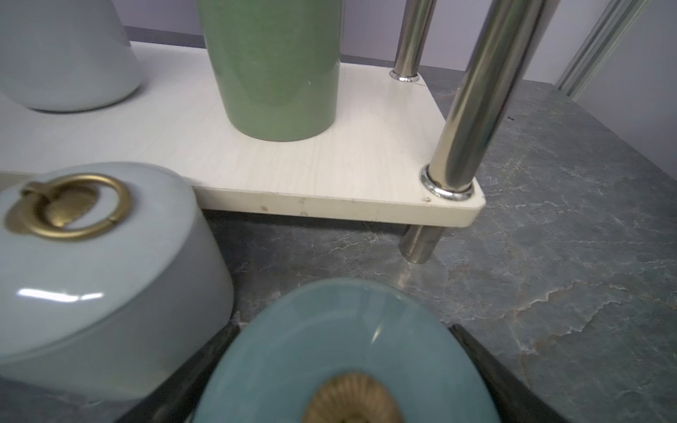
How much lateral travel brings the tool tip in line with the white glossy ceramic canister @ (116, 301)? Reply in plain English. 6.7 centimetres to the left or so.
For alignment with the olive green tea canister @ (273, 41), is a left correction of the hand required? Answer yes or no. Yes.
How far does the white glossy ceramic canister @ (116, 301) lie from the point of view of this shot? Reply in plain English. Approximately 7.0 centimetres.
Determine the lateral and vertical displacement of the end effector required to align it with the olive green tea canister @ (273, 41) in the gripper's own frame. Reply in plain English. You'd move 3.4 centimetres to the left and 10.3 centimetres up.
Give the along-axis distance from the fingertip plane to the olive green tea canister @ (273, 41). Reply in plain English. 7.4 centimetres along the approach axis.
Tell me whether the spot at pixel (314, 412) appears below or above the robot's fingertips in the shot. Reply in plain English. In the shot, the spot at pixel (314, 412) is below the robot's fingertips.
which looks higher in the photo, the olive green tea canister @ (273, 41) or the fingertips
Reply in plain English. The olive green tea canister @ (273, 41) is higher in the photo.
